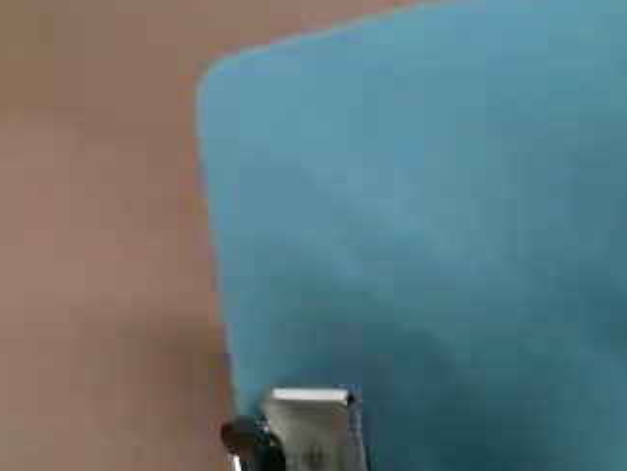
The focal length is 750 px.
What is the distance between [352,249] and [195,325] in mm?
131

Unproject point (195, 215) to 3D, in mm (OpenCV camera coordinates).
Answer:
(-39, -6, 251)

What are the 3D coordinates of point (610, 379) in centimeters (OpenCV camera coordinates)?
(4.8, 2.3, 11.9)

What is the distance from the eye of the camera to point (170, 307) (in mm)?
249

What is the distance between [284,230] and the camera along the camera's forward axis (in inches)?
5.17

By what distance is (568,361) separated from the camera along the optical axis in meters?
0.121

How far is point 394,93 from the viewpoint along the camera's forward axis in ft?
0.413

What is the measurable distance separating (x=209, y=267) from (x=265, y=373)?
120mm

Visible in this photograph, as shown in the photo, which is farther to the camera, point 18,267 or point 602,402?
point 18,267

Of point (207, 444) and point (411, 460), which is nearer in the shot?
point (411, 460)

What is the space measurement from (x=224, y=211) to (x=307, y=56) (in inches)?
1.18

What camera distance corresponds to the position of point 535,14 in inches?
4.67

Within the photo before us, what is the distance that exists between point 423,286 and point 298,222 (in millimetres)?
24

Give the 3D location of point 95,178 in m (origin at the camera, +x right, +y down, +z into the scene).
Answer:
(-0.072, -0.018, 0.249)

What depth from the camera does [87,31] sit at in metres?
0.248

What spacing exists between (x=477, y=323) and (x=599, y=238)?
0.023m

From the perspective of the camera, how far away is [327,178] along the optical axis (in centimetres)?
12.9

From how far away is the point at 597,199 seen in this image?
11.8cm

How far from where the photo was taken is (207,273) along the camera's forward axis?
0.824ft

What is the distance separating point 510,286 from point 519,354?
1.1 cm

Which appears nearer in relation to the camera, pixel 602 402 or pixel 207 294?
pixel 602 402
